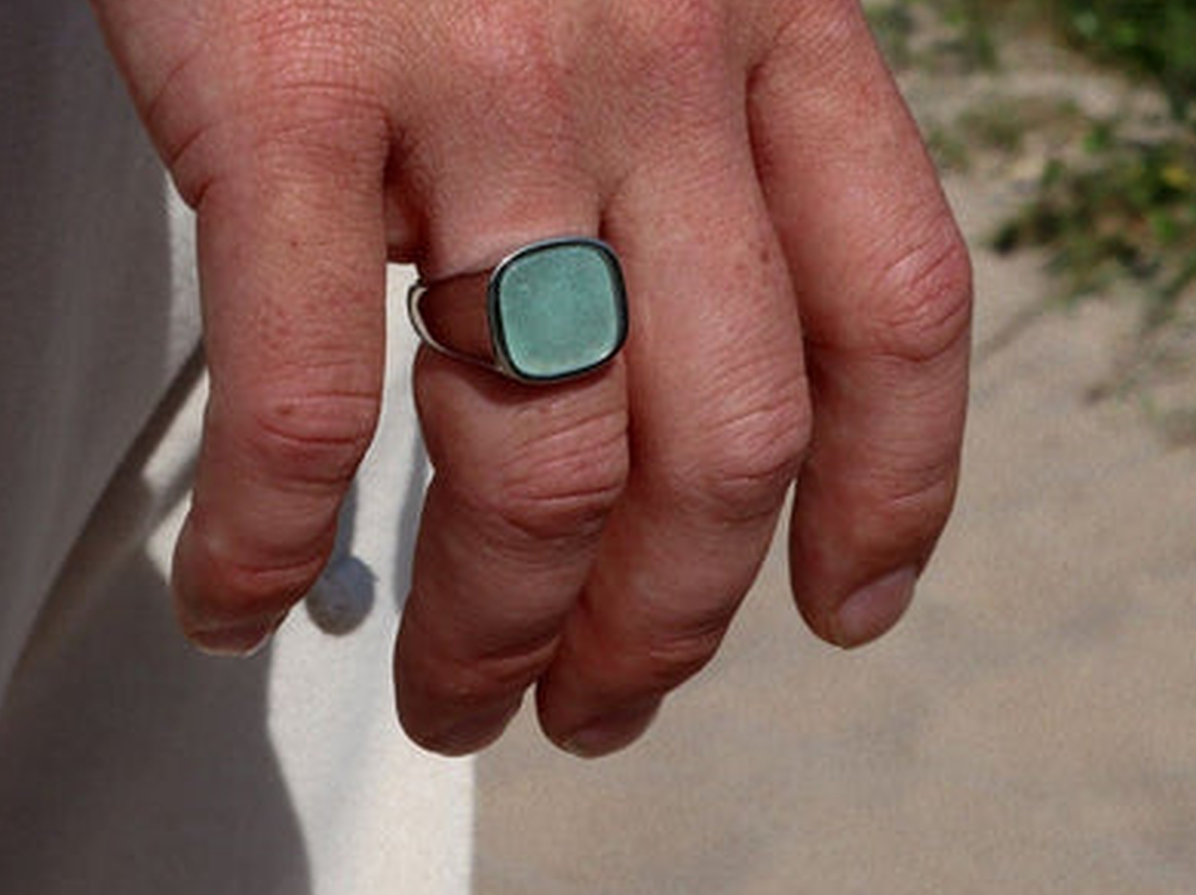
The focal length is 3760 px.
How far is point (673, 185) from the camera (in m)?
0.375
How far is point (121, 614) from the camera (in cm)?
51.2
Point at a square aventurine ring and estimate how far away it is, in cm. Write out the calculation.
Position in the image: (529, 311)
Endpoints: (412, 320), (627, 301)
Size in pixels = √((627 − 412)² + (320 − 301)²) = 216 px
Actual size ≈ 2.1 cm
Depth = focal length × actual size / size in pixels = 3760 × 2.1 / 216 = 36.6 cm
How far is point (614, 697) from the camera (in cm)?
39.9
